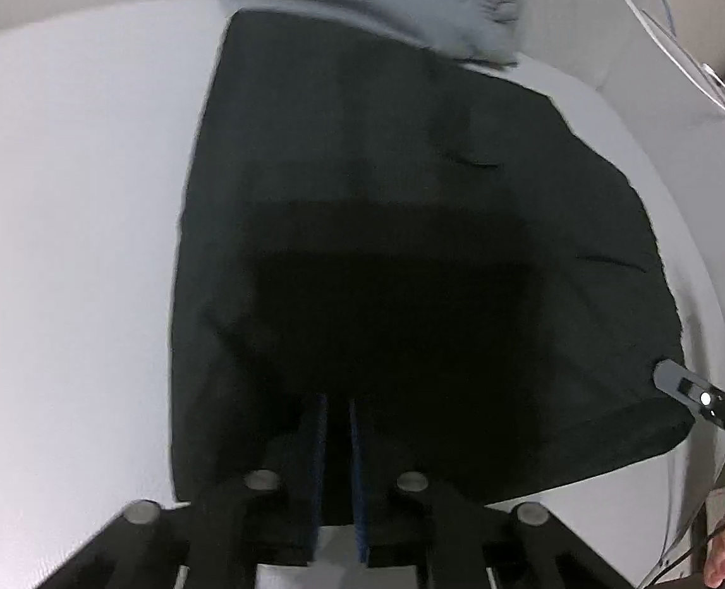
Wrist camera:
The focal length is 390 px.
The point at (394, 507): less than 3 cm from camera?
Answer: no
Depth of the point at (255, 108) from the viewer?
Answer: 18.4 cm
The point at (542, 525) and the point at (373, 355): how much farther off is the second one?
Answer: 8.6 cm
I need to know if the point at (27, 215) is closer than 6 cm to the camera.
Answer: no
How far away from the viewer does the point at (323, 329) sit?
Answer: 14.6 cm
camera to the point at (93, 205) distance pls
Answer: 14.5 cm
